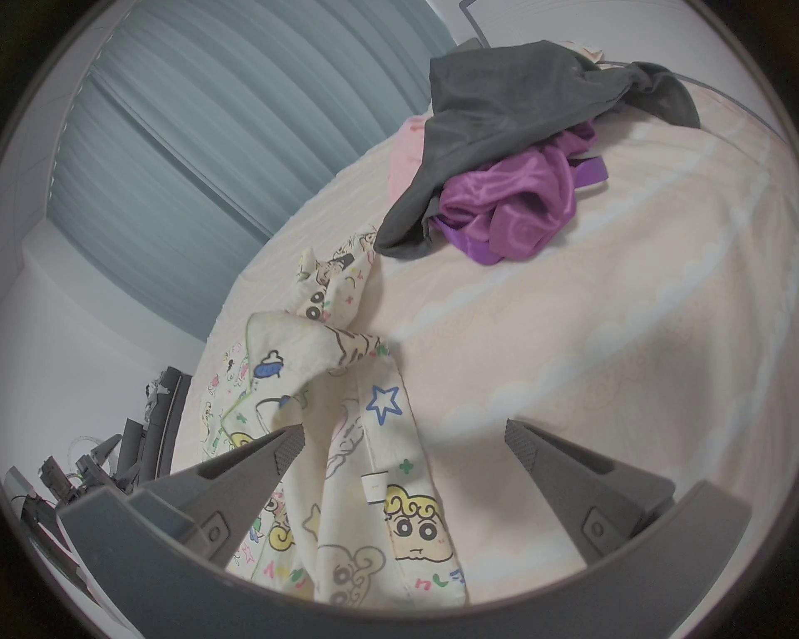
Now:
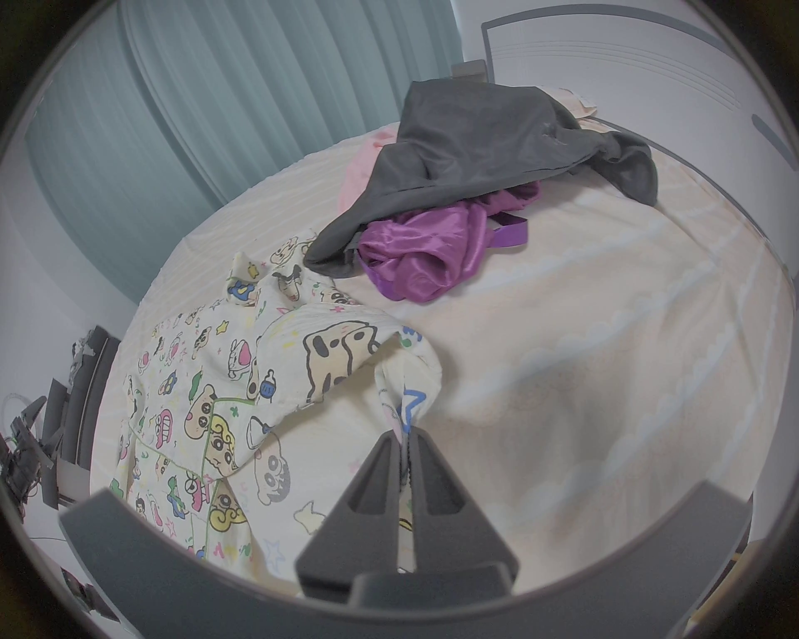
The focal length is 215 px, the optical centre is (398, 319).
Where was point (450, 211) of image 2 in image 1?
[526, 155]
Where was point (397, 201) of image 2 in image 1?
[469, 155]
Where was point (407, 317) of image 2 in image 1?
[514, 278]
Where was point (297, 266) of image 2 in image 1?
[368, 254]
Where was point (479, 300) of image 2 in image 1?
[586, 243]
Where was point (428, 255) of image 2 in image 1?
[525, 196]
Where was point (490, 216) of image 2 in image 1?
[565, 156]
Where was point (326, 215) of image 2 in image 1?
[380, 211]
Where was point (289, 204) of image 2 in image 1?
[336, 215]
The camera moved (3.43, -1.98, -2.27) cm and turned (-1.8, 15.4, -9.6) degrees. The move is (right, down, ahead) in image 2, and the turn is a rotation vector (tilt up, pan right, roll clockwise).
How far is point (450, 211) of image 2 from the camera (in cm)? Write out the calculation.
Same point in image 1: (526, 155)
Lens distortion: too large to triangulate
Estimated depth ≈ 15.1 cm
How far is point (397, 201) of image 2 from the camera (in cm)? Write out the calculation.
Same point in image 1: (469, 155)
Lens distortion: too large to triangulate
Estimated depth ≈ 14.6 cm
